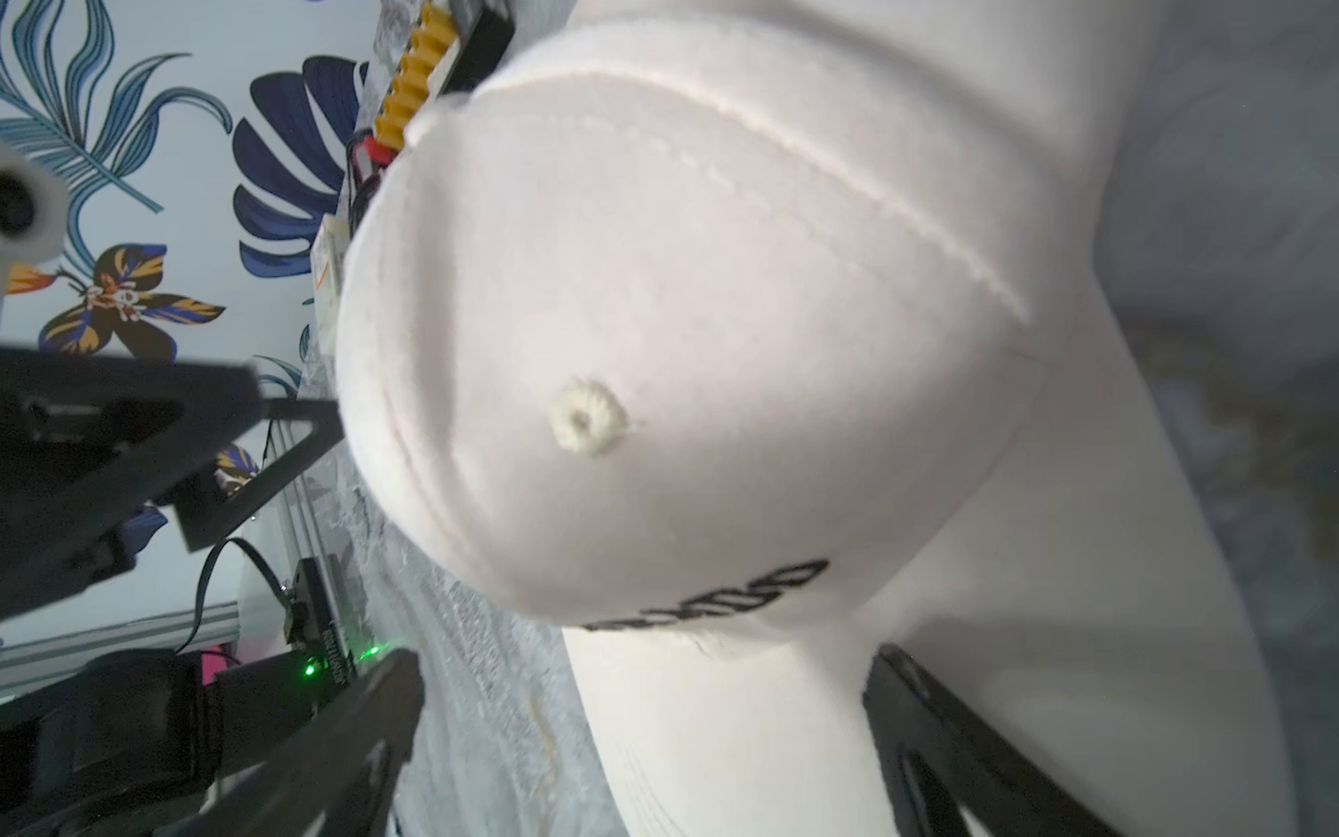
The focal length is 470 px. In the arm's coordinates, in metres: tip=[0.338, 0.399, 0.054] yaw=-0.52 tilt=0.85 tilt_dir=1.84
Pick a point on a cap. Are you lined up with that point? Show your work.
Cap: at (746, 408)
Where the gripper would land if lowered vertically: (757, 616)
Gap right in the picture ~ 0.034 m, ignoring height (the point only appears left of the landing spot because of the viewpoint)
Gap up in the picture ~ 0.047 m
Picture right, in the arm's axes = (cos(yaw), sin(yaw)) = (cos(-0.52), sin(-0.52)) = (0.868, -0.497)
Picture up, in the arm's axes = (-sin(yaw), cos(yaw)) = (0.497, 0.868)
Move = gap right * picture right + gap up * picture up = 0.034 * (0.868, -0.497) + 0.047 * (0.497, 0.868) = (0.053, 0.024) m
Target = tip + move = (0.338, 0.399) + (0.053, 0.024) = (0.391, 0.423) m
Length of the move = sqrt(0.053**2 + 0.024**2) = 0.058 m
Lined up (within 0.02 m)? 0.058 >= 0.02, so no
